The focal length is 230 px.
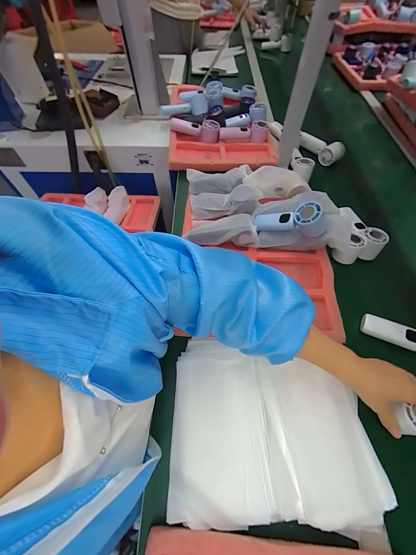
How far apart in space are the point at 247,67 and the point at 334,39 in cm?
41.4

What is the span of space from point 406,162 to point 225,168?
599 millimetres

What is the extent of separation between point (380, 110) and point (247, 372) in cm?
110.2

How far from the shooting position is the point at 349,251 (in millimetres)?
498

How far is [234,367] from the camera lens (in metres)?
0.410

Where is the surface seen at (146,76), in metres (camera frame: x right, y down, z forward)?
(-0.197, -0.642, 0.729)

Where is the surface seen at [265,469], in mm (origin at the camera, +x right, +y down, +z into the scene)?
(83, 279, 331)

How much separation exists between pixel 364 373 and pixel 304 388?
97mm

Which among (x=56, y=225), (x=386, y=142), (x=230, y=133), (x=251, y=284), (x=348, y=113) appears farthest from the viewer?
(x=348, y=113)

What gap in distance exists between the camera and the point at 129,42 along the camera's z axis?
66.7 cm

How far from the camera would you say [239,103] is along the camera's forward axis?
82.6 cm

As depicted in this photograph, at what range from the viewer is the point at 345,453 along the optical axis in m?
0.338

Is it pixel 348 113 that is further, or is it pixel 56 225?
pixel 348 113

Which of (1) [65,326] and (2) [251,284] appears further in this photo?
(2) [251,284]

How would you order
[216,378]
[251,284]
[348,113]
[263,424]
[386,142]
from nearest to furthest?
[251,284] → [263,424] → [216,378] → [386,142] → [348,113]

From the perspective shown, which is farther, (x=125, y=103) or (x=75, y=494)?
(x=125, y=103)

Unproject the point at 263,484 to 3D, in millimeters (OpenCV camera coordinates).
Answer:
(78, 293, 322)

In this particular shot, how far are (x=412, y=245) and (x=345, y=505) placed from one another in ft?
1.935

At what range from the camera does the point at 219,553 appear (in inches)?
11.18

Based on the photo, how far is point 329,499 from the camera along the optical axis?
1.036 ft

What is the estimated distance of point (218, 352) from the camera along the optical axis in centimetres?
42.5

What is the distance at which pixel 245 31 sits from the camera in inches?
51.15

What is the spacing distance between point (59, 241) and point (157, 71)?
0.911 metres
